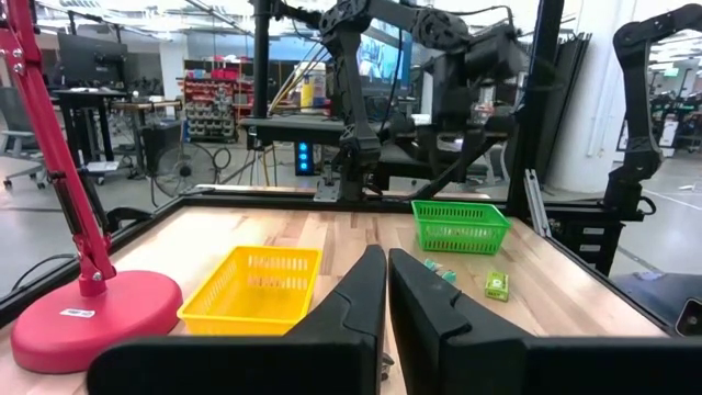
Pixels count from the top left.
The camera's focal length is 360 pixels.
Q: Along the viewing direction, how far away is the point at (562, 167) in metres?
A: 3.451
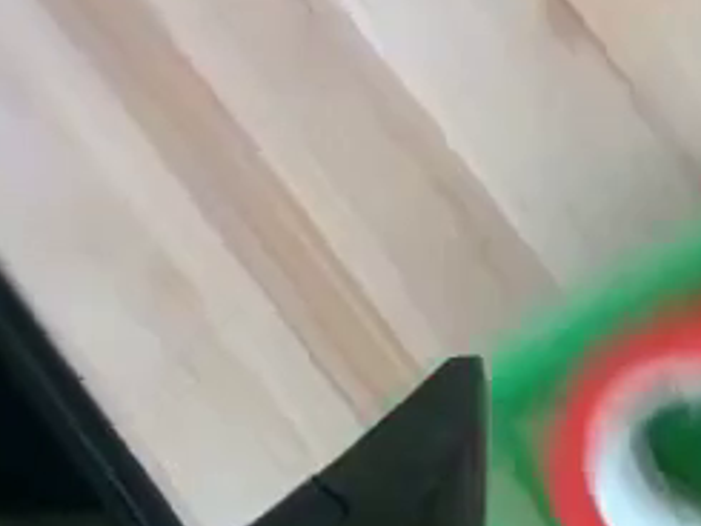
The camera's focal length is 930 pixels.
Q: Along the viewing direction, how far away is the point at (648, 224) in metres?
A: 0.198
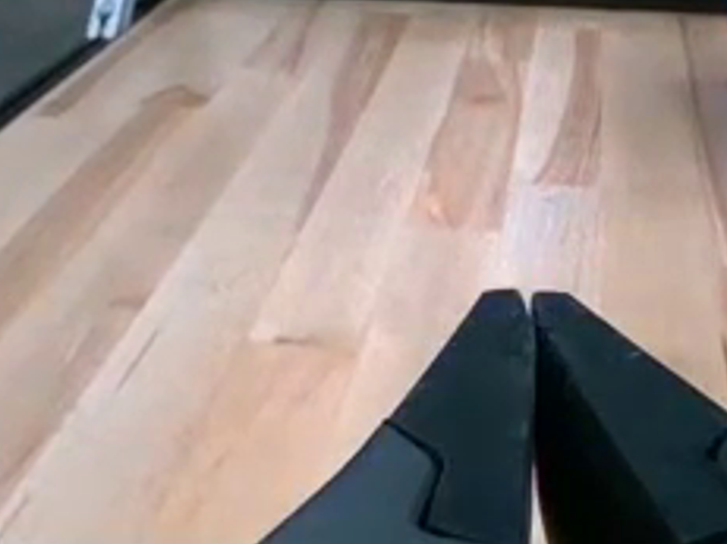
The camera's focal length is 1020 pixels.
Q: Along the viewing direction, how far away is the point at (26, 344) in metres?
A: 0.381
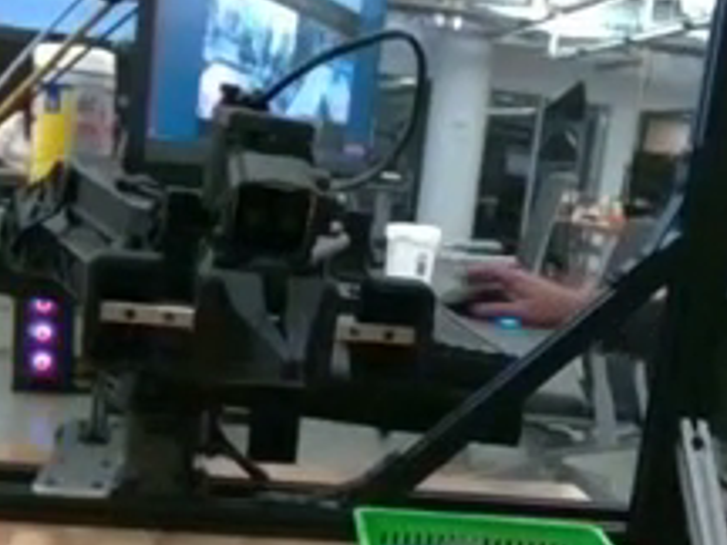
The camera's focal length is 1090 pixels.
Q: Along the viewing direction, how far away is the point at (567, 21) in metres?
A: 4.168
